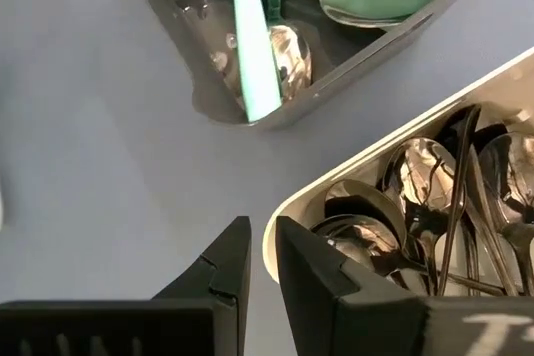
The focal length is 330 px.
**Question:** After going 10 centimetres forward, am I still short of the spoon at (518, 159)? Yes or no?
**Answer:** No

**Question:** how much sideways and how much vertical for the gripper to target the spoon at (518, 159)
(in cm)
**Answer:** Right: 11.6 centimetres and up: 1.3 centimetres

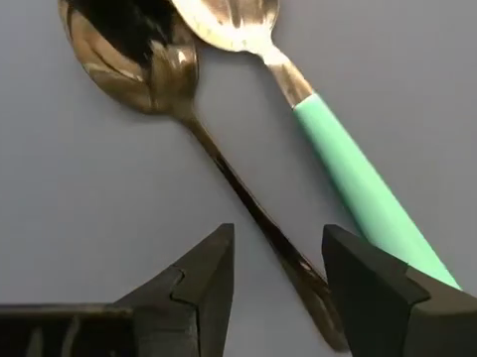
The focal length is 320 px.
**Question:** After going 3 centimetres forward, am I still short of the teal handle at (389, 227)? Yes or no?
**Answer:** No

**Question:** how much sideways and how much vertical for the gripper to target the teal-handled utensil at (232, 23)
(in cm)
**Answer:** Left: 1.7 centimetres and up: 7.0 centimetres

